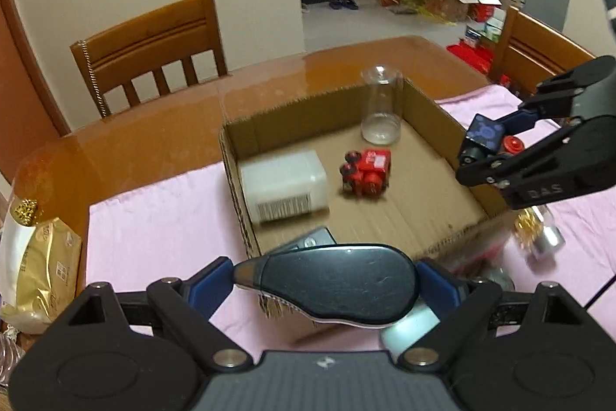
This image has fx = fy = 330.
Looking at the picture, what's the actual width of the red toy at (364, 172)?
approximately 2.0 in
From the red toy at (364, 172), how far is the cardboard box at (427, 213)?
approximately 3.2 in
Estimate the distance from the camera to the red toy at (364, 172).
approximately 13.3 in
